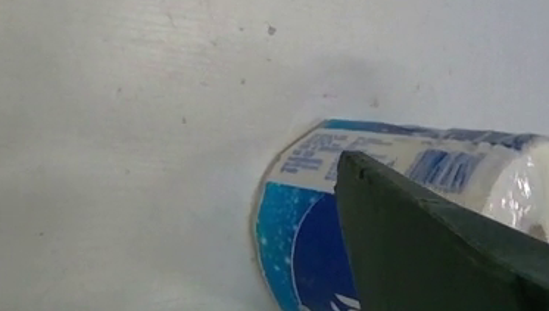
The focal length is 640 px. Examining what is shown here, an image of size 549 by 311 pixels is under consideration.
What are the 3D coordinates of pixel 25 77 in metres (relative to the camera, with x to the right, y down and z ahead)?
(-0.095, -0.029, 0.230)

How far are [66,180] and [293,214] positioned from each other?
0.109 metres

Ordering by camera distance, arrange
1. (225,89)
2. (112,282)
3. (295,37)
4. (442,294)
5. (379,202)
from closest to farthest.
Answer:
(442,294) < (379,202) < (112,282) < (225,89) < (295,37)

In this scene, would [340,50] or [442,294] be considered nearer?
[442,294]

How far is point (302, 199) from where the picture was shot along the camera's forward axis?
0.306 metres

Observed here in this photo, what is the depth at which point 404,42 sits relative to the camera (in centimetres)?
39.9

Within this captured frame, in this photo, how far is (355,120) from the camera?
1.225 ft

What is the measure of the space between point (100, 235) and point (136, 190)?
0.079ft

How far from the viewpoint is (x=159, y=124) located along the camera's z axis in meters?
0.278

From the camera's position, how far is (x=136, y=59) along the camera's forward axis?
0.264 m

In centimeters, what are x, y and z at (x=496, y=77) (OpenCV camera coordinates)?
(15.6, -5.7, 48.1)

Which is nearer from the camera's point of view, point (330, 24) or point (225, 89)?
point (225, 89)

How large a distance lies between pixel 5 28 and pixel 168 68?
77 mm

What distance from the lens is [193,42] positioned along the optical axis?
0.285m

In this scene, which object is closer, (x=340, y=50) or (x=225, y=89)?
(x=225, y=89)

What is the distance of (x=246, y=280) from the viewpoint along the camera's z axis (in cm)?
32.6

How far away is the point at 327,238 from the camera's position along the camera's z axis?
29.4 cm

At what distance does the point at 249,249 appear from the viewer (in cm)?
32.5

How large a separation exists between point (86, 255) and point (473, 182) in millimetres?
155

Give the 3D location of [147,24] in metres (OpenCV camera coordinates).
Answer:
(-0.054, -0.056, 0.266)

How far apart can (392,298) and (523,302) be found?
4.2cm

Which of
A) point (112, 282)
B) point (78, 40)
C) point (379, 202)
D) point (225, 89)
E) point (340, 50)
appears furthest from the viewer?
point (340, 50)

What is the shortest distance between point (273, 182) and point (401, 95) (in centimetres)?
12.2
